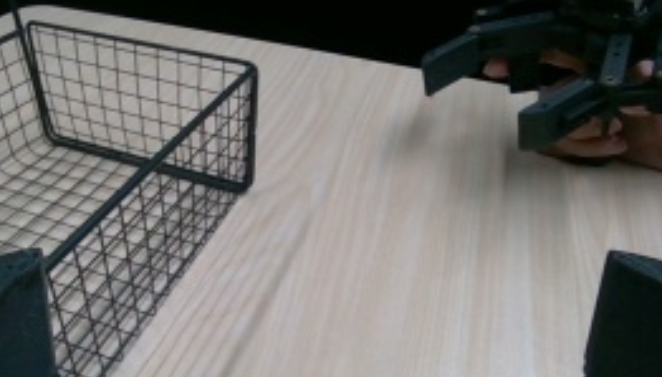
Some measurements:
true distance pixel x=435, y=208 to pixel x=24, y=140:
268 mm
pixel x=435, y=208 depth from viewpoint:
331 mm
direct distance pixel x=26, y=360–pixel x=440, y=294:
227 mm
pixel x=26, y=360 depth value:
69 mm
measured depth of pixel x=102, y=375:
208 mm
